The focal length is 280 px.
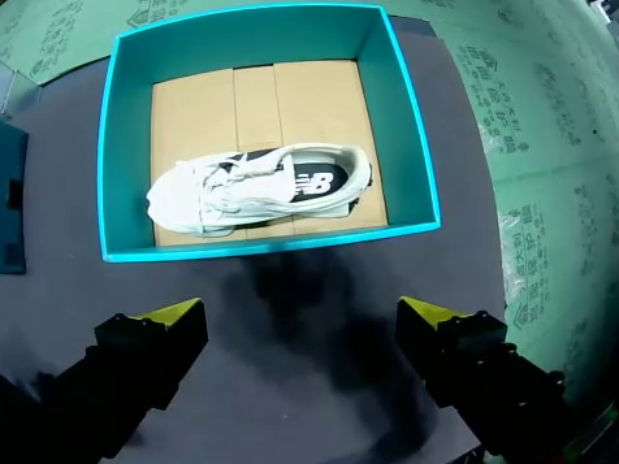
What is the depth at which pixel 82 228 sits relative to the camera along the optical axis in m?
0.357

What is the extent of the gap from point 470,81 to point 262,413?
1.876m

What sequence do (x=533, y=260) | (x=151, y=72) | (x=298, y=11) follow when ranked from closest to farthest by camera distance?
(x=298, y=11) → (x=151, y=72) → (x=533, y=260)

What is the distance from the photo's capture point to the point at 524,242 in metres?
1.317

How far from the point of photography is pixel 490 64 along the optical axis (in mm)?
1348

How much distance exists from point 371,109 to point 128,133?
35.8cm

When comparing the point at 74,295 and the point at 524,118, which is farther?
the point at 524,118

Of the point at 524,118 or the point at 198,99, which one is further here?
the point at 524,118

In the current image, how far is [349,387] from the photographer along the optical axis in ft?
1.322

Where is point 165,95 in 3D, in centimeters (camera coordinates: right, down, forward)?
(-23.5, -21.8, 36.6)

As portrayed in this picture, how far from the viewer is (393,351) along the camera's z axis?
41.2 centimetres

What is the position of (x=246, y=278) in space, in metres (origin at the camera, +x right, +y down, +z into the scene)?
(-0.090, 0.069, 0.389)

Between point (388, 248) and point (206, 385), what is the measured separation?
366 mm

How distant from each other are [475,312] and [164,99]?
26.00 inches

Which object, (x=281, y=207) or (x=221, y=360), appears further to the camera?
(x=221, y=360)

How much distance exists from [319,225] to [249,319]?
0.173 meters

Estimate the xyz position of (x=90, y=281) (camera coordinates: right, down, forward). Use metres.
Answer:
(-0.371, 0.096, 0.357)

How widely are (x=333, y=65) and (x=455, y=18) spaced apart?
73.09 inches

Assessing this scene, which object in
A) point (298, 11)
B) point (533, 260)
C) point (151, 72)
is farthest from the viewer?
point (533, 260)

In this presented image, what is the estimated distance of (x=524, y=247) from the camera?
1.316 meters

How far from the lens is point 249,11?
256mm

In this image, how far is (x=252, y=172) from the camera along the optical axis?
293 millimetres

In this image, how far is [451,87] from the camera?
435 mm
